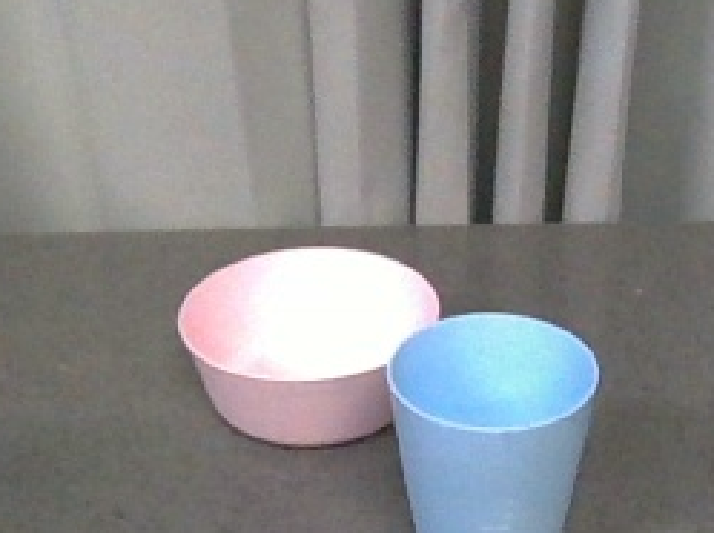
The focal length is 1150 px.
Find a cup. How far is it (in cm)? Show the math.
Position in the image: (488, 388)
Endpoints: (397, 427), (577, 465)
Size in pixels = √((577 - 397)² + (465 - 427)²) = 184 px
True size ≈ 6.6 cm
Depth = focal length × true size / size in pixels = 1150 × 6.6 / 184 = 41.2 cm
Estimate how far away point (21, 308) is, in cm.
62.6
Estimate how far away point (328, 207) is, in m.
0.703
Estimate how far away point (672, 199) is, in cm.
71.7
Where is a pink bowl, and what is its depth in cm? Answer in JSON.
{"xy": [291, 336], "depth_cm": 57.6}
